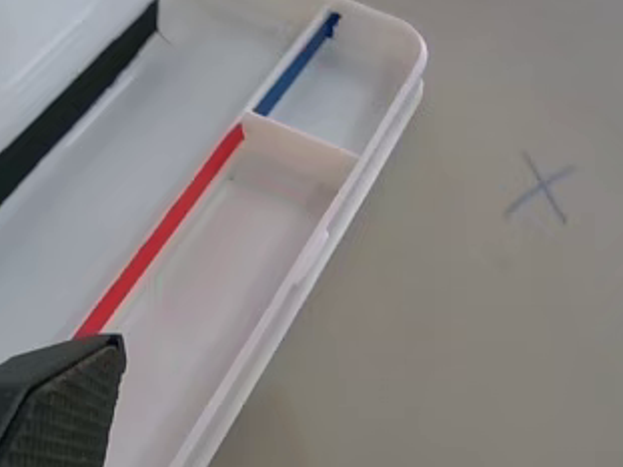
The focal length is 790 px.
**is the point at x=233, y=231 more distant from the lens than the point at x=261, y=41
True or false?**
false

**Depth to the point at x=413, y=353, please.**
20.7 centimetres

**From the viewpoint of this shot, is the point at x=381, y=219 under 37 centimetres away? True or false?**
true

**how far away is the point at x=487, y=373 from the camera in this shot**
20.4 centimetres

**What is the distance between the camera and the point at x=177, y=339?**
20.5 centimetres

